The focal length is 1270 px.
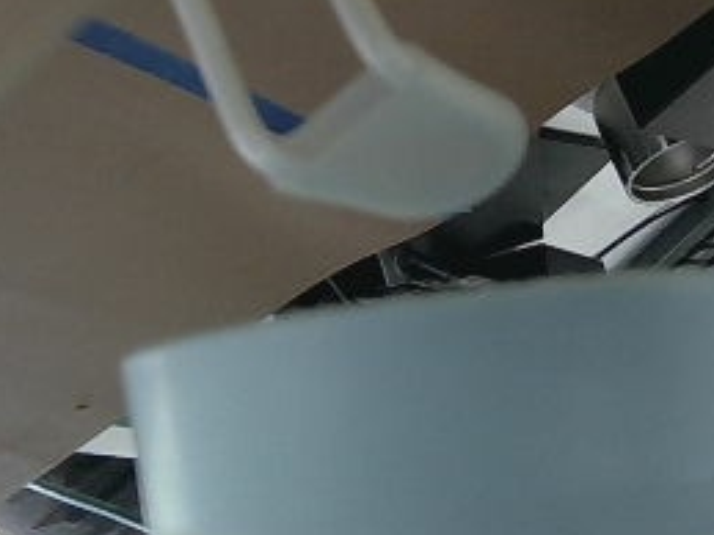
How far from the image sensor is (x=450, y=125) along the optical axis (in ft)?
0.414

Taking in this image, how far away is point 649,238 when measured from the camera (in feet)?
2.526

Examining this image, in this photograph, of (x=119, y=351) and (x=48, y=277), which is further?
(x=119, y=351)

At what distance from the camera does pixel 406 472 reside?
3.49 inches

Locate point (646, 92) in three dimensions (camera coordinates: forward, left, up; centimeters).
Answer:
(51.7, -11.9, 7.2)

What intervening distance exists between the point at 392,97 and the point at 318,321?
3.5cm

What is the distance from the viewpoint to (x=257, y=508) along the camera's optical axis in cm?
9.5

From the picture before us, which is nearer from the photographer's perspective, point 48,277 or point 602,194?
point 48,277

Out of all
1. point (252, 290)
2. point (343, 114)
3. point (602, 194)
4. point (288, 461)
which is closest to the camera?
point (288, 461)

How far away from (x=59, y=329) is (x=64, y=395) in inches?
2.22

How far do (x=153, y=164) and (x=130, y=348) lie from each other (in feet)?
0.399

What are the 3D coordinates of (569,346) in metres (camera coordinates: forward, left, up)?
(0.088, -0.015, -0.005)

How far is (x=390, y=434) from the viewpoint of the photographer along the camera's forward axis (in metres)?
0.089

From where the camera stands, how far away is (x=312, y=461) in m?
0.092

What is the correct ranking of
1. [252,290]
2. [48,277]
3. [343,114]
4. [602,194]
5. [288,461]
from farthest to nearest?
1. [602,194]
2. [252,290]
3. [48,277]
4. [343,114]
5. [288,461]

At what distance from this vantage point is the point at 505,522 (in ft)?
0.286

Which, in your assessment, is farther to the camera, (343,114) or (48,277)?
(48,277)

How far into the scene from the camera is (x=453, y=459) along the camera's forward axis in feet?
0.287

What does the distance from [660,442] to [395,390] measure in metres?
0.019

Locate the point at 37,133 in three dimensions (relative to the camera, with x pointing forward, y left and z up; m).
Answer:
(0.364, 0.090, 0.038)

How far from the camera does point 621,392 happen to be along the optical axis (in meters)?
0.088

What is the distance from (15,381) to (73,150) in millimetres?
146

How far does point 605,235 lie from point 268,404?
2.220 ft
